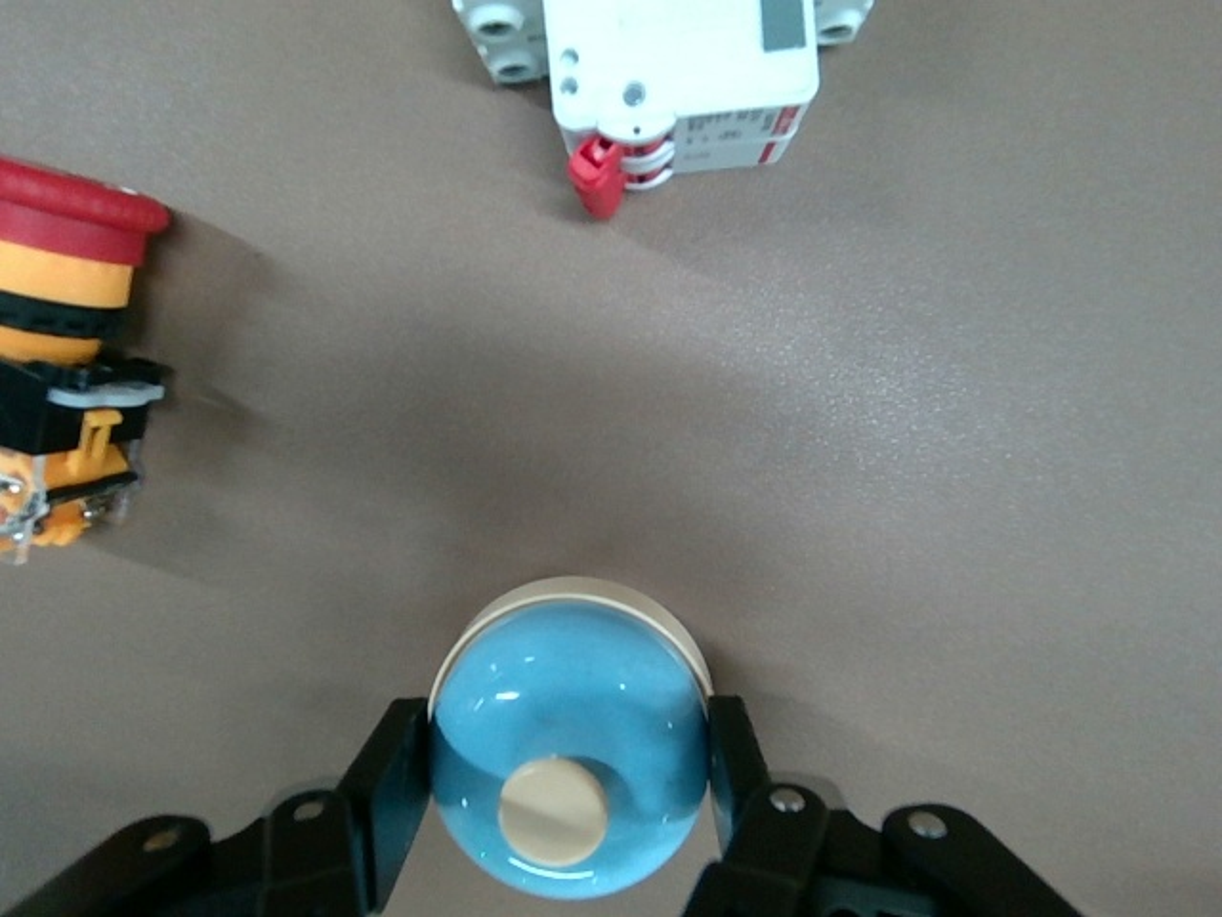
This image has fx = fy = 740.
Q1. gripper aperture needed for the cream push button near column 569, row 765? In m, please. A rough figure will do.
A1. approximately 0.02 metres

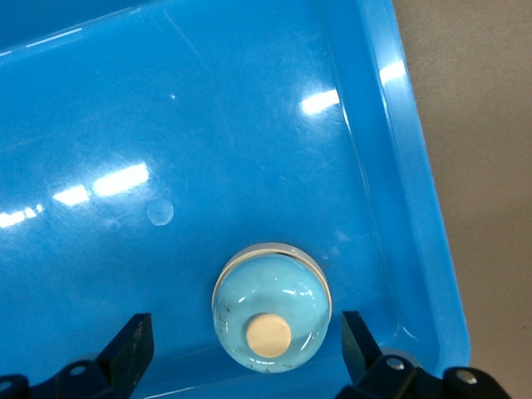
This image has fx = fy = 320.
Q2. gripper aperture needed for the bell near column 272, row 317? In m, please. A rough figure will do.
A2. approximately 0.06 metres

